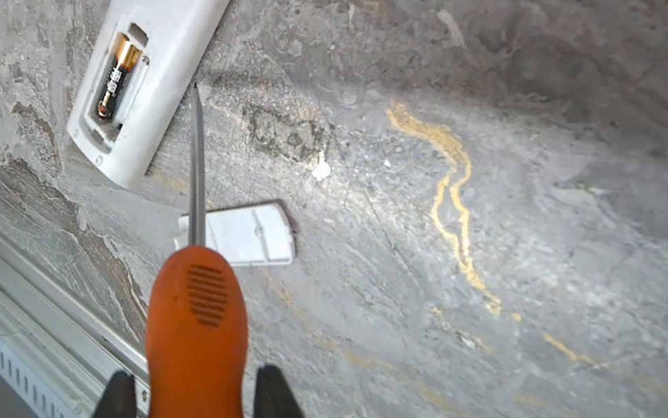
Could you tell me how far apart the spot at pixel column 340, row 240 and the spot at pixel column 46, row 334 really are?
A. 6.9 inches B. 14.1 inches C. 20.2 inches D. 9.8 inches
D
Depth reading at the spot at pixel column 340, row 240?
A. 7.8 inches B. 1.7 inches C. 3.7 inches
A
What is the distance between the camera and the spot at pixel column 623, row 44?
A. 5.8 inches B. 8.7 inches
A
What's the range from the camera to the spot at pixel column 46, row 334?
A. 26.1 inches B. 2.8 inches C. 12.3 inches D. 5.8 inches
C
